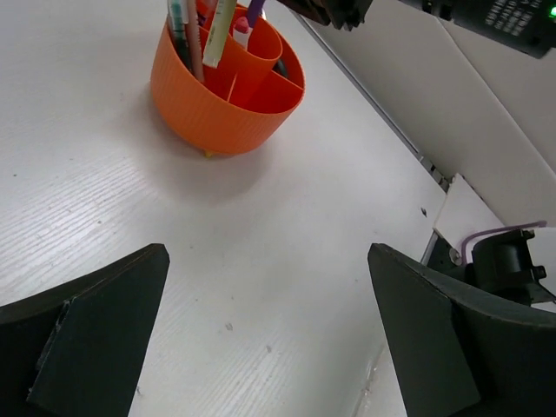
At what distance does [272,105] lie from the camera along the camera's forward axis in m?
0.371

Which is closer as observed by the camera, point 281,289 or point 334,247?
point 281,289

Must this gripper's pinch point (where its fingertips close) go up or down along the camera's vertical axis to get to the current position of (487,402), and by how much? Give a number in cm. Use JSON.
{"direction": "down", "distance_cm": 2.4}

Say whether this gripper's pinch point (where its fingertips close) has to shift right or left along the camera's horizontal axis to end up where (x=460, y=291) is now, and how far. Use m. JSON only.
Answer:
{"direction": "right", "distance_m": 0.054}

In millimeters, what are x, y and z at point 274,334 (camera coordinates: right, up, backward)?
(-6, -120, -337)

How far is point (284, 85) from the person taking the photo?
1.161 ft

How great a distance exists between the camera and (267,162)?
0.423 metres

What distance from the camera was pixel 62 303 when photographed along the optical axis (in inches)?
3.24

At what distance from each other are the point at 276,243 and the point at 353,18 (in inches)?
9.32

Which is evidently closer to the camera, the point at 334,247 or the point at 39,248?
the point at 39,248

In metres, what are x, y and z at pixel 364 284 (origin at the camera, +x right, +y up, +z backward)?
(0.106, -0.090, -0.428)

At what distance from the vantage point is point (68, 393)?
0.266 ft

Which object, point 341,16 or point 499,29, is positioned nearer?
point 499,29

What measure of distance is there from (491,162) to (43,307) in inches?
28.23

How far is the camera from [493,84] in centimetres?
55.5

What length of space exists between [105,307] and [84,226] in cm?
22.0

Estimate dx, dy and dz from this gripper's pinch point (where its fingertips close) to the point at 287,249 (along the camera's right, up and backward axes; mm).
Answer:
(13, -25, -237)

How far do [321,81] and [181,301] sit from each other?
0.424 meters

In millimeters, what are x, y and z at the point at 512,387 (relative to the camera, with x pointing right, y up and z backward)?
(43, -32, -62)

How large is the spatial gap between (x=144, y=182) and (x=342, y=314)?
10.18 inches

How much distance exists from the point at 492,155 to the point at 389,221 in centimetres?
27.8

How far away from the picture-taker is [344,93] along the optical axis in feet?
1.905

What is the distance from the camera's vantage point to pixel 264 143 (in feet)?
1.425

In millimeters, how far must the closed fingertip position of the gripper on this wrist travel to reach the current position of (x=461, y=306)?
86

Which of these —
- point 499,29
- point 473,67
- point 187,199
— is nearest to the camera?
point 499,29

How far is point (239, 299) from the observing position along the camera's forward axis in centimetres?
33.3

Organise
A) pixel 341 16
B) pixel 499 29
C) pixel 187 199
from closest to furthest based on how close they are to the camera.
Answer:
pixel 499 29
pixel 341 16
pixel 187 199
